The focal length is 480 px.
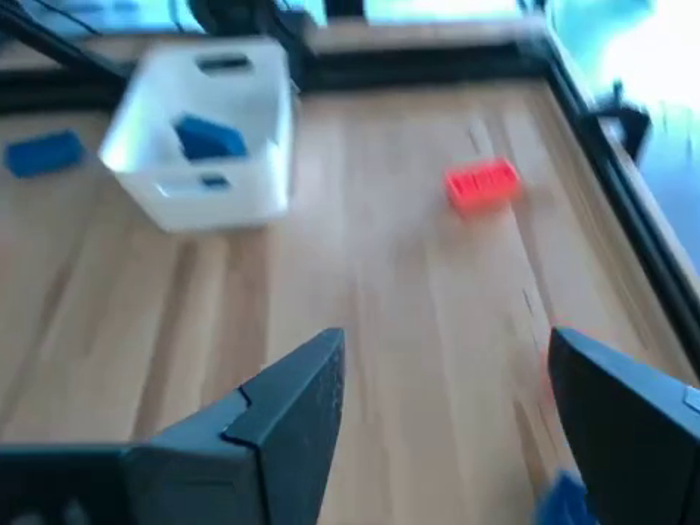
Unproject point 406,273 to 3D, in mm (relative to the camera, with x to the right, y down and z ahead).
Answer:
(50, 10, 413)

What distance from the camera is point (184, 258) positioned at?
44.5cm

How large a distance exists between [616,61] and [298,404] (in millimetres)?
2601

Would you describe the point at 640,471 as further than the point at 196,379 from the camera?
No

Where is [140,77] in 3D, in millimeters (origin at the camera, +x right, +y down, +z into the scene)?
(-200, -179, 487)

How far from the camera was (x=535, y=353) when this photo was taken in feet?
1.163

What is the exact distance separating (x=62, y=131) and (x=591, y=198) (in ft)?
1.919

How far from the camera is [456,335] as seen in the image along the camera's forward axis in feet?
1.219

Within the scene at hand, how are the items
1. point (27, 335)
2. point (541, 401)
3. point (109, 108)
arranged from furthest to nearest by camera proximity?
point (109, 108) > point (27, 335) > point (541, 401)

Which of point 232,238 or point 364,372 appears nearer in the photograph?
point 364,372

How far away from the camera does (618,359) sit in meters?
0.082

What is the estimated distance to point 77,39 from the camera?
0.705 metres

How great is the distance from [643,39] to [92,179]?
2.663 meters

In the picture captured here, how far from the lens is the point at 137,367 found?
382 mm

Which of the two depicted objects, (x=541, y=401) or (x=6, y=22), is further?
(x=6, y=22)

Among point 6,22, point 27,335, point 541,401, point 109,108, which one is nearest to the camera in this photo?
point 541,401

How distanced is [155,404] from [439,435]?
20.5 cm

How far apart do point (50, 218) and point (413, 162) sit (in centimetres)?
35.9

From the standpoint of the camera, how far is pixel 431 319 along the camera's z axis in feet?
1.255

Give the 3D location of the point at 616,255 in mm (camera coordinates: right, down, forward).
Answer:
(239, -6, 402)

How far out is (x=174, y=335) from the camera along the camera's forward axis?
0.396m

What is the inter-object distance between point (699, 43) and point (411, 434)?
2.809m

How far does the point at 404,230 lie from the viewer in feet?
1.456
